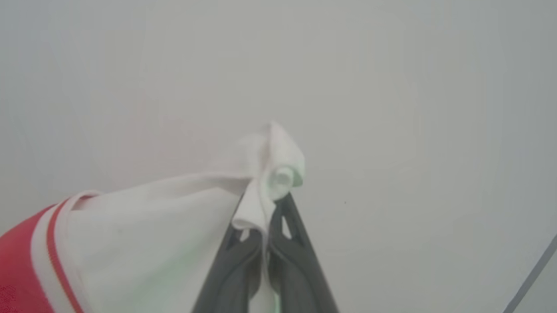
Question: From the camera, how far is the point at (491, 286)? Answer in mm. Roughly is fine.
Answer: 414 mm

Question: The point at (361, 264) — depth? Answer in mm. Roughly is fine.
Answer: 417 mm

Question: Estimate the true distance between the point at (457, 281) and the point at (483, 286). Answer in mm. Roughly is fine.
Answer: 32 mm

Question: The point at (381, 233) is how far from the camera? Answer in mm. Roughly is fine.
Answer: 403 mm

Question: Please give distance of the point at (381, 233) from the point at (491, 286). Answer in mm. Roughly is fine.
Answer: 151 mm

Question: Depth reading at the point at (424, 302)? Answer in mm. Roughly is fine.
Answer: 426 mm

